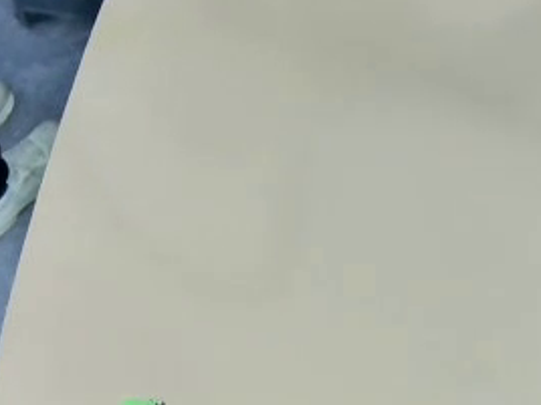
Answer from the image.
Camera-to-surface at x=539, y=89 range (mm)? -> 585 mm
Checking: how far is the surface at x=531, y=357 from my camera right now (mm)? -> 494 mm
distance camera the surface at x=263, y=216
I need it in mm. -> 556 mm
